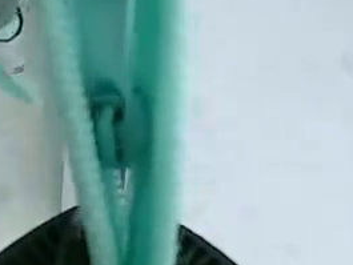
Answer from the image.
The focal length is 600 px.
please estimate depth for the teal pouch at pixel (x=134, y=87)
12.2 centimetres

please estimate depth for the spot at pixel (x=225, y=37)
36.1 centimetres

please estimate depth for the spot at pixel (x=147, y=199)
11.8 centimetres

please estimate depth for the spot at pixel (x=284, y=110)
38.2 centimetres

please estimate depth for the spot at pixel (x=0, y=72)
28.1 centimetres

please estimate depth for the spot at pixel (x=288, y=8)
39.1 centimetres

